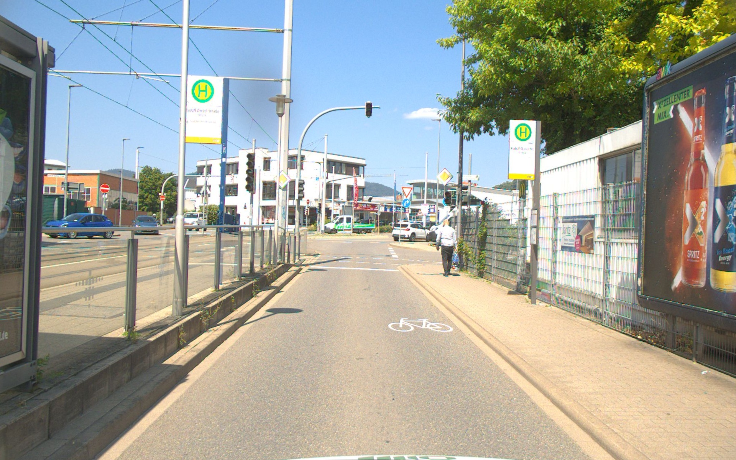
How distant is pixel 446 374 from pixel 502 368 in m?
0.70

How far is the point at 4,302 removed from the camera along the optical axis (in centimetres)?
401

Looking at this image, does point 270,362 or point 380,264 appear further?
point 380,264

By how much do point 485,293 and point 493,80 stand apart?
541 centimetres

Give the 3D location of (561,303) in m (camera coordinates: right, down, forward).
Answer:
(3.59, 1.40, 11.87)

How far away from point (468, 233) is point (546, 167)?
6882 millimetres

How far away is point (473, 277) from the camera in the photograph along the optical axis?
58.8 feet

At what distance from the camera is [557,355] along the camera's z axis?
708 cm

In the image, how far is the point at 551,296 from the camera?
1210 centimetres

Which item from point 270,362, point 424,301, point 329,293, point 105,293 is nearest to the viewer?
point 270,362

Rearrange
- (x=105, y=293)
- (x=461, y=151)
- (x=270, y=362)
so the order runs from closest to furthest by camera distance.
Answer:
(x=270, y=362) < (x=105, y=293) < (x=461, y=151)

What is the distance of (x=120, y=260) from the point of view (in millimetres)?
18701

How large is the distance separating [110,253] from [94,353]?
1733 centimetres

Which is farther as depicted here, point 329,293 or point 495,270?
point 495,270

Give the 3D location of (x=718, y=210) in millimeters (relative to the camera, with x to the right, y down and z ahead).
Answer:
(3623, -162, 6512)

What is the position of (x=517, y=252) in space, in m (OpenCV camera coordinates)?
(3.40, 0.60, 14.68)

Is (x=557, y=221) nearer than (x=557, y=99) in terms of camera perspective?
Yes

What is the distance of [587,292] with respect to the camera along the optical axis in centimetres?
1023

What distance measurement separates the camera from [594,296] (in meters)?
9.90

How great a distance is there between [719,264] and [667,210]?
1.26 meters

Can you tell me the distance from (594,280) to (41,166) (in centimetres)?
951

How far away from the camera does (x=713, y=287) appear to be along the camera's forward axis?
653 cm

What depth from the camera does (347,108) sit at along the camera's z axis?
26.6 m
